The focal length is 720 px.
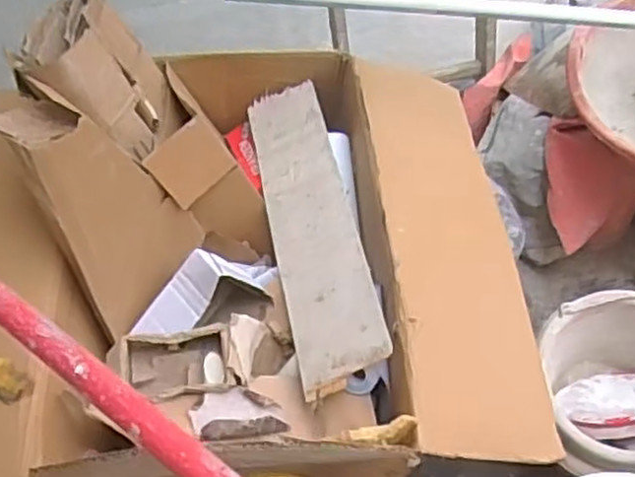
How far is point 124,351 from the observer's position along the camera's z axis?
0.874 meters

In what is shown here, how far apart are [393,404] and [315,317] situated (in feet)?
0.477

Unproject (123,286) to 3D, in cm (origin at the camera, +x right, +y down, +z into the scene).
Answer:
(-26.2, 6.5, 98.8)

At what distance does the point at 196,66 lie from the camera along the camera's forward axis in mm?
1223

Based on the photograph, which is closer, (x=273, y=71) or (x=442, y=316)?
(x=442, y=316)

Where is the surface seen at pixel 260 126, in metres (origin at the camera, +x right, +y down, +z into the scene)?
(-0.093, -0.183, 1.186)

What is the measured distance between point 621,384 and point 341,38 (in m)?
0.803

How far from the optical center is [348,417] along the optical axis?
2.884ft

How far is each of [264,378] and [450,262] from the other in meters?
0.313

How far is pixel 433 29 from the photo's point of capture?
1.874 metres

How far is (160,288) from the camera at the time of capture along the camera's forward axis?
3.398 feet

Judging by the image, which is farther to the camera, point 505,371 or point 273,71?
point 273,71

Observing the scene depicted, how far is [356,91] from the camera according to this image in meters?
1.139

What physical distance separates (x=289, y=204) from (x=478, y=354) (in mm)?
344

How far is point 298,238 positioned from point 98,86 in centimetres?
33.1

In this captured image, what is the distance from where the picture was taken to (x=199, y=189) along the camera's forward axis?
1.033 metres

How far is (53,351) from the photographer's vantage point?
51.7 cm

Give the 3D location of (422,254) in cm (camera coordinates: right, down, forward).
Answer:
(15.0, 2.3, 102.6)

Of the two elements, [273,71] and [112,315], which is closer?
[112,315]

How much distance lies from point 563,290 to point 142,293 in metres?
0.774

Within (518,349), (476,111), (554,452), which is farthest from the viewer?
(476,111)

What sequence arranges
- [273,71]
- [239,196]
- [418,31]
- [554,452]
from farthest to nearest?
[418,31], [273,71], [239,196], [554,452]

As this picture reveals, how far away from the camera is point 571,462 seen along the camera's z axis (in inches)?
38.23
